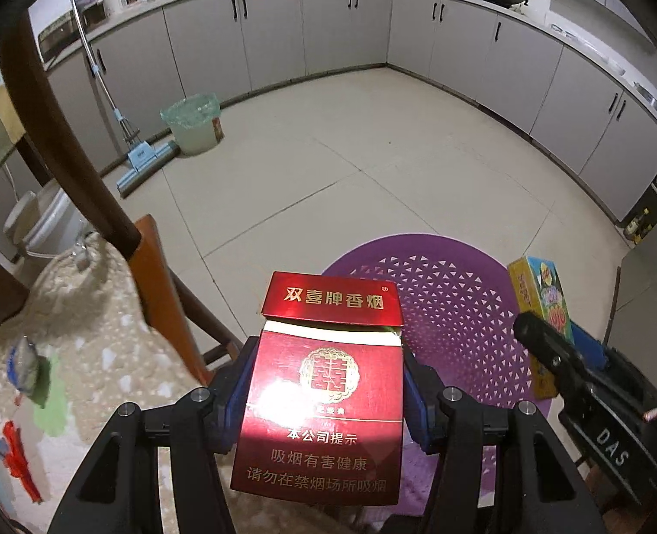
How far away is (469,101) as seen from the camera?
4.333ft

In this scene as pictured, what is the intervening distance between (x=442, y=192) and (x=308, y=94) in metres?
0.954

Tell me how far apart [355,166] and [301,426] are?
919mm

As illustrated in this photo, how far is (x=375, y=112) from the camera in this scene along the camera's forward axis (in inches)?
44.69

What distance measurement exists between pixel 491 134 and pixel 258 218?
4.263 ft

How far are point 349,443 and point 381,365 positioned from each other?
0.099 ft

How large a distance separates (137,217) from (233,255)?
0.478 meters

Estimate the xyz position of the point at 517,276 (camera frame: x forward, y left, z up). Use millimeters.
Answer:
(128, -111, -5)

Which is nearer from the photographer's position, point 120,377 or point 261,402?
point 261,402

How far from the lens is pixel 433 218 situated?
0.772 metres

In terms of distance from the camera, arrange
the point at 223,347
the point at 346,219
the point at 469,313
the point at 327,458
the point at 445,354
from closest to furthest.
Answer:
the point at 327,458 < the point at 469,313 < the point at 445,354 < the point at 223,347 < the point at 346,219

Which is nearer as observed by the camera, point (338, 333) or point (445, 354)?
point (338, 333)

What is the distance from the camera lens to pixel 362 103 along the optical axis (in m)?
1.188

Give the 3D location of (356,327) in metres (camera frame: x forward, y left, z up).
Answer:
(0.097, -0.010, -0.022)

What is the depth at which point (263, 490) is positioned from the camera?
6.2cm

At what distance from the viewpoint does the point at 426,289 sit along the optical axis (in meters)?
0.260

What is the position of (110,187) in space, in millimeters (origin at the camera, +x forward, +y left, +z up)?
(896, 1019, 382)

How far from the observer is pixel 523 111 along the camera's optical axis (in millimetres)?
1041

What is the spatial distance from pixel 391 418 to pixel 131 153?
1.226 metres

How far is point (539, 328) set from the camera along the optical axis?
0.342 ft

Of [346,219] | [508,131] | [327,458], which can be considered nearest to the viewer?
[327,458]

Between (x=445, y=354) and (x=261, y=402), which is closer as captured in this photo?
(x=261, y=402)

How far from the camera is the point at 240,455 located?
69 mm
